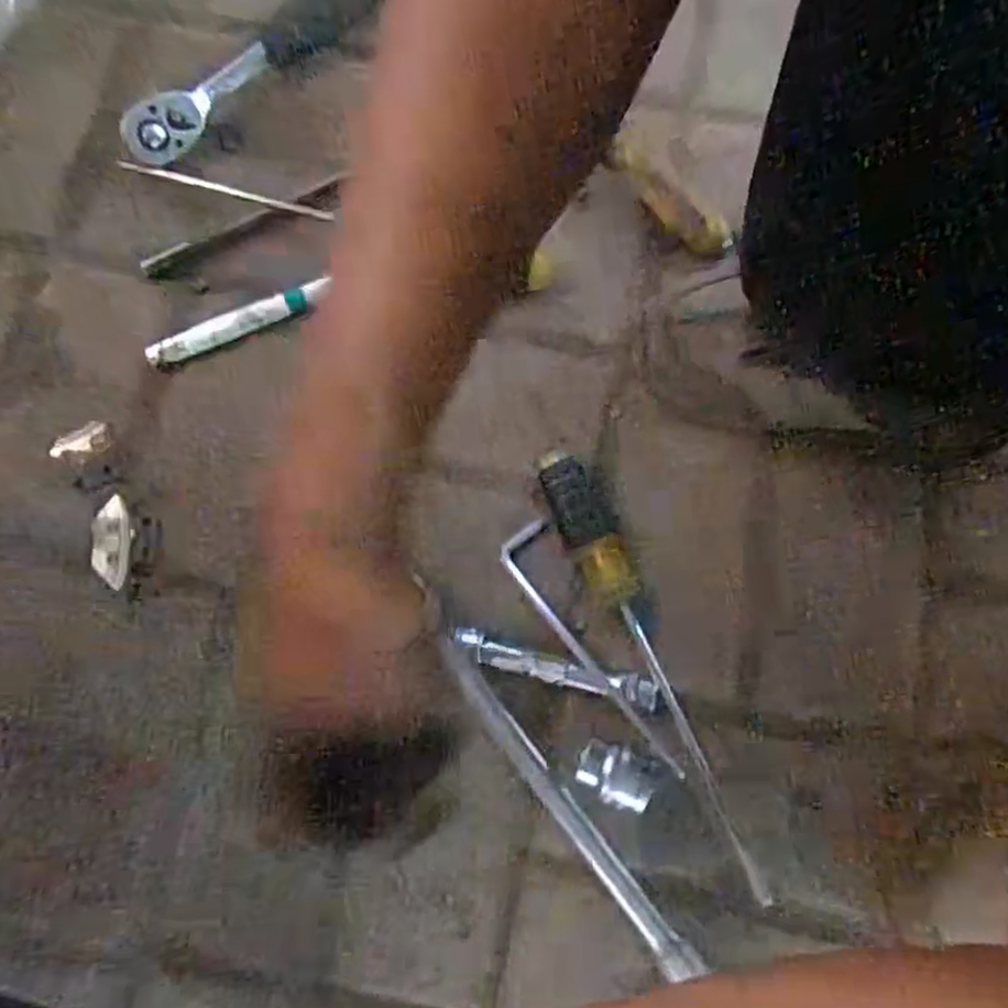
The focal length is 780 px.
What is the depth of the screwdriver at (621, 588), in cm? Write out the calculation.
Opposite edges: (555, 452), (761, 905)
True size across the view ~ 30.2 cm
Size in pixels = sqrt((761 - 555)**2 + (905 - 452)**2) = 498 px
Distance from the camera = focal length * true size / size in pixels = 780 * 30.2 / 498 = 47.3 cm
